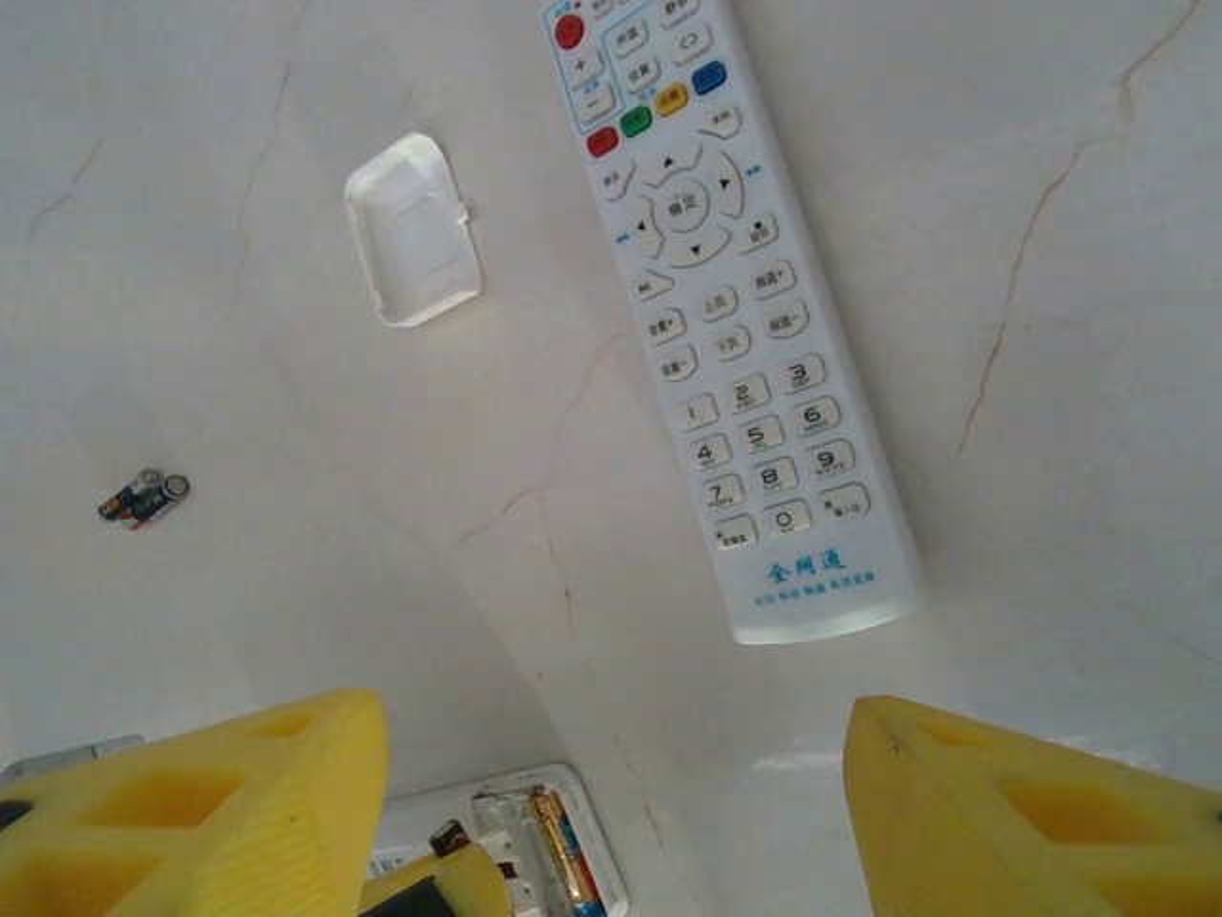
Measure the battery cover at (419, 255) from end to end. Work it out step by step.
Actual span ≈ 5.9 cm
Opposite edges: (386, 149), (438, 315)
Span in pixels = √((438 − 386)² + (315 − 149)²) = 174 px
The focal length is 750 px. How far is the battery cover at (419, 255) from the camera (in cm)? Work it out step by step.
Depth = focal length × actual span / span in pixels = 750 × 5.9 / 174 = 25.4 cm
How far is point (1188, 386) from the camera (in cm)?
15.8
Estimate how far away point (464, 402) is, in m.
0.249
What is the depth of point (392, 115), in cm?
25.0
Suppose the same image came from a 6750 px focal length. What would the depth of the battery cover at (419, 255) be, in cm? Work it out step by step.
Depth = focal length × actual span / span in pixels = 6750 × 5.9 / 174 = 228.9 cm
